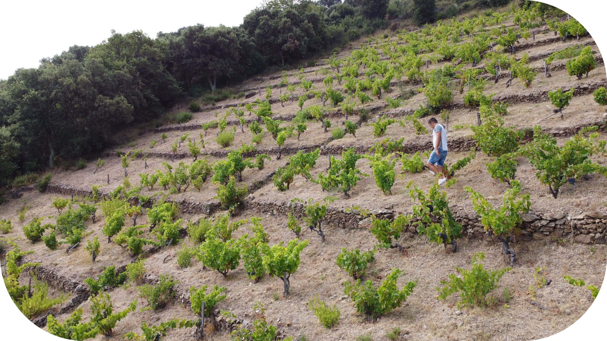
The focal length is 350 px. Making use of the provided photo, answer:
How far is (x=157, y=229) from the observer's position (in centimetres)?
1050

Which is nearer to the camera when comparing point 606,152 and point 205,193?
point 606,152

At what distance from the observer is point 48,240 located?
1098cm

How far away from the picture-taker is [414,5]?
112 feet

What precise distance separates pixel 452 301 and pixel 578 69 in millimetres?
10058

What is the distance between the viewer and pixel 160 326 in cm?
613

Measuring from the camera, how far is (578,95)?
10633 mm

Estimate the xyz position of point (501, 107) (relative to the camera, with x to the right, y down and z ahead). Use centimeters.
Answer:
(597, -191, 1052)

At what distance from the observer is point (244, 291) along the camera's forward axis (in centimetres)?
704

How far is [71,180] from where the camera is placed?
18031 mm

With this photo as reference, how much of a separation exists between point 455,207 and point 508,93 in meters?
7.51

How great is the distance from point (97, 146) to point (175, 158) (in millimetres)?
7162

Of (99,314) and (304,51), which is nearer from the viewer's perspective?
(99,314)

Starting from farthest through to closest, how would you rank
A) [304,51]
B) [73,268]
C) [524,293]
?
[304,51] → [73,268] → [524,293]

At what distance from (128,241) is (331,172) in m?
5.98

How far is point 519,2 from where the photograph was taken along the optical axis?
81.0 feet

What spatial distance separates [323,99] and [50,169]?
16055mm

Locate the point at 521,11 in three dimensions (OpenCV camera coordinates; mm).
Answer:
(13524, -9903, 21594)

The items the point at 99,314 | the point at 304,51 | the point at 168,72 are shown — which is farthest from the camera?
the point at 304,51

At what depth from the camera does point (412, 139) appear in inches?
440

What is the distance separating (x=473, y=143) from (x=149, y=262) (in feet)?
31.3

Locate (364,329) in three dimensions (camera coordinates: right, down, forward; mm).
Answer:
(892, 2350, 5125)
